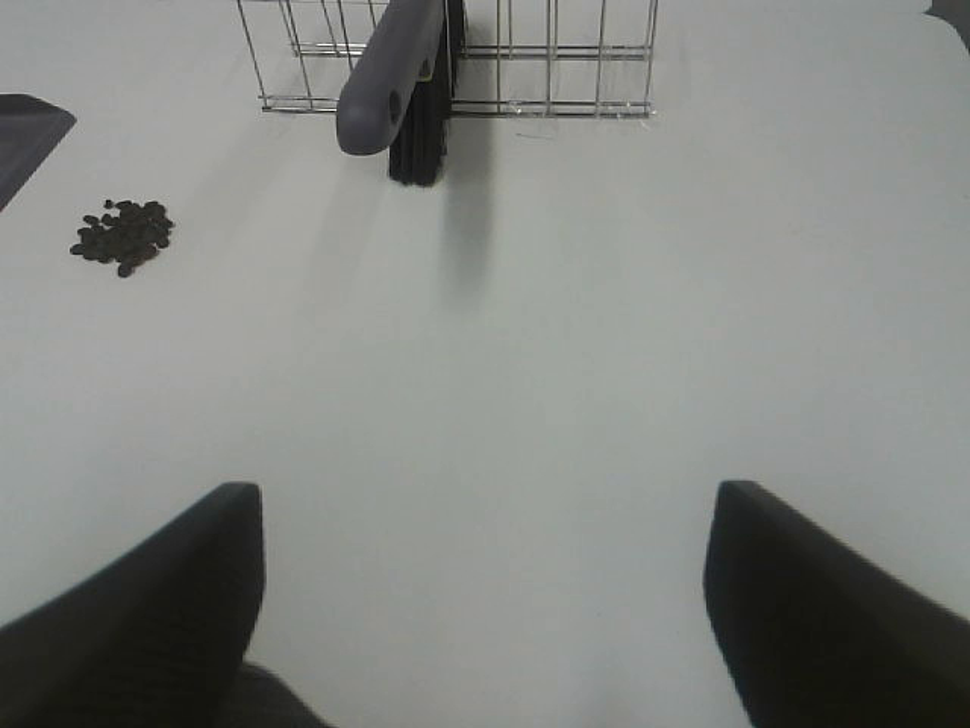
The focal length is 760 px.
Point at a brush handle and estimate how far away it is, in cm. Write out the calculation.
Pixel: (402, 49)
Opposite edges: (361, 58), (413, 86)
Span in pixels = √((413 − 361)² + (86 − 58)²) = 59 px
True span ≈ 2.6 cm
Depth = focal length × true span ÷ span in pixels = 760 × 2.6 ÷ 59 = 33.5 cm
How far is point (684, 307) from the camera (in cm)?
45.0
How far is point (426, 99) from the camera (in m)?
0.504
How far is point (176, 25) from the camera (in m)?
0.670
